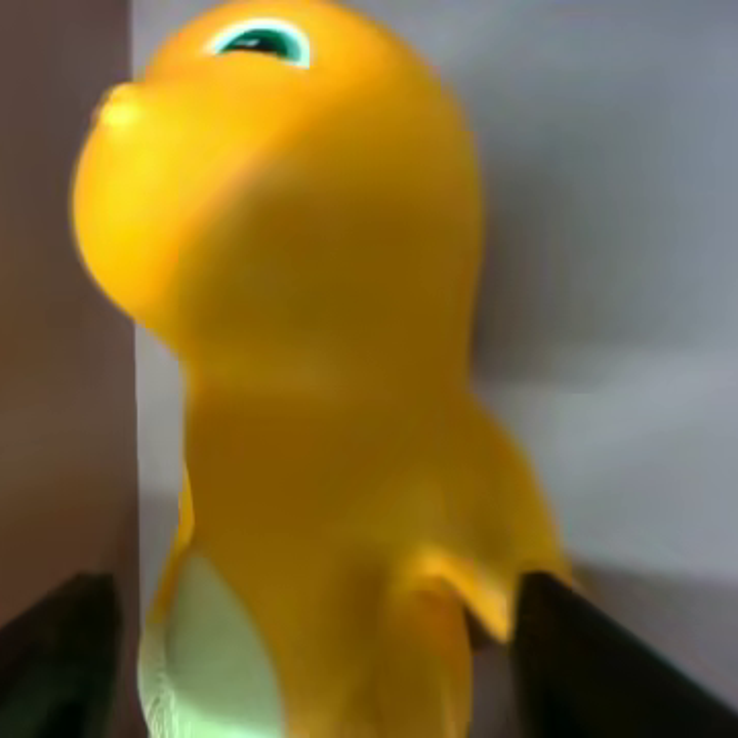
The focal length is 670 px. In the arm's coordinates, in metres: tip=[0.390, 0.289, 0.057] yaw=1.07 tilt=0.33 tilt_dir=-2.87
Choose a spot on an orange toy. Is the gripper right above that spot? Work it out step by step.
Orange toy: at (279, 197)
Where the gripper would land: (302, 610)
Error right in the picture ≈ -0.003 m
Error up in the picture ≈ 0.057 m
Picture right, in the arm's axes = (cos(yaw), sin(yaw)) = (cos(1.07), sin(1.07)) = (0.480, 0.877)
Picture up, in the arm's axes = (-sin(yaw), cos(yaw)) = (-0.877, 0.480)
Move = error right × picture right + error up × picture up = -0.003 × (0.480, 0.877) + 0.057 × (-0.877, 0.480) = (-0.051, 0.025) m
New position = tip + move = (0.390, 0.289) + (-0.051, 0.025) = (0.339, 0.314) m
Length of the move = √((-0.051)² + 0.025²) = 0.057 m
Lined up (within 0.02 m)? 0.057 ≥ 0.02, so no
